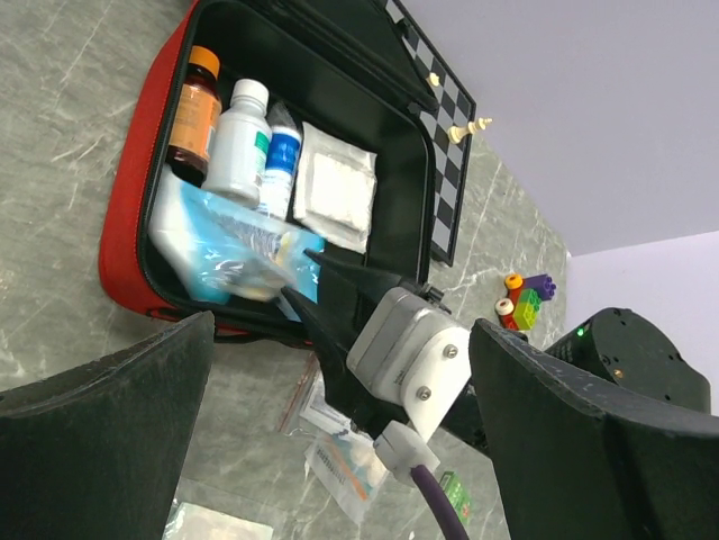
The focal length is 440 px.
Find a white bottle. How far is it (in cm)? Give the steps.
Position in the image: (236, 169)
Endpoints: (216, 135), (267, 148)
Apparent span = sqrt((267 - 216)^2 + (148 - 135)^2) = 53 px
True span ≈ 3.9 cm
Depth = focal length * true span / apparent span = 440 * 3.9 / 53 = 32.4 cm
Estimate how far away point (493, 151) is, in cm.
80.5
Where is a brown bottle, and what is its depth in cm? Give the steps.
Position in the image: (198, 107)
Endpoints: (182, 178), (212, 53)
Apparent span = sqrt((212 - 182)^2 + (178 - 53)^2) = 129 px
True span ≈ 9.9 cm
Depth = focal length * true span / apparent span = 440 * 9.9 / 129 = 33.8 cm
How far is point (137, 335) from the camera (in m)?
0.316
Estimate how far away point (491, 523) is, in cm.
60.6
